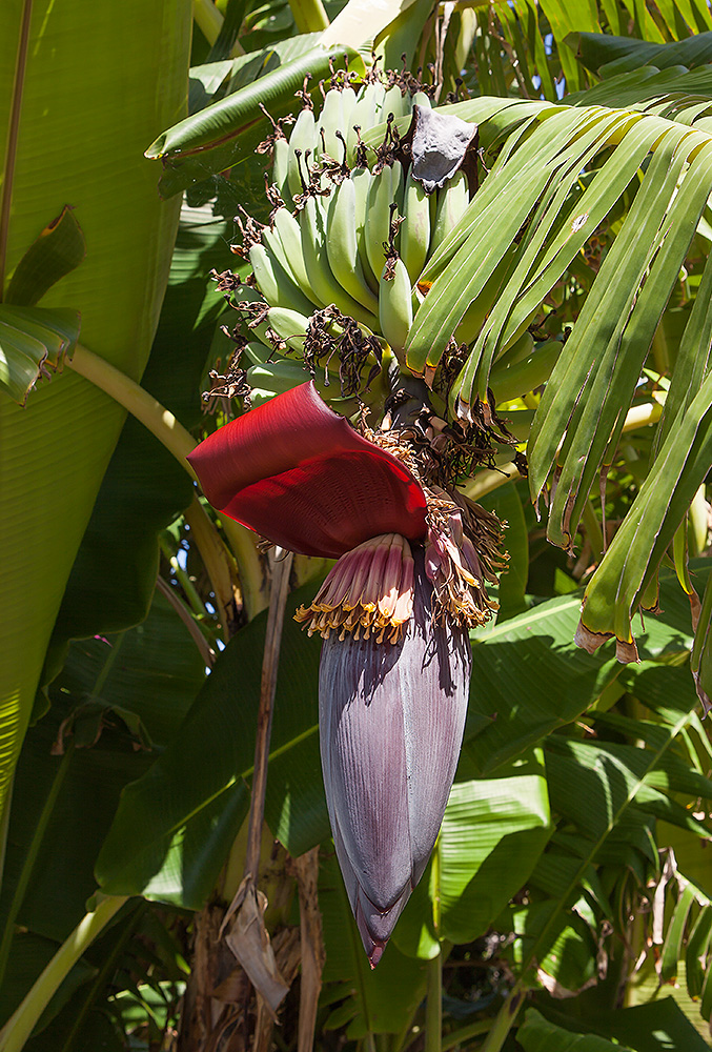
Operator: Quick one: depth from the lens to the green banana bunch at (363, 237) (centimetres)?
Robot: 100.3 centimetres
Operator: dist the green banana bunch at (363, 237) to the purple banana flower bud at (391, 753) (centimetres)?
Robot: 46.0 centimetres
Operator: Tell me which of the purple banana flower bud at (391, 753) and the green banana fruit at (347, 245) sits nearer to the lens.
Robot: the purple banana flower bud
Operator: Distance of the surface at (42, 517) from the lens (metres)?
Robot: 1.285 metres
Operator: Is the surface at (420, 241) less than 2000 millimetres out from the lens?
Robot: yes
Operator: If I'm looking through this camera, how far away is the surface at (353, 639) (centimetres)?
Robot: 85.4 centimetres
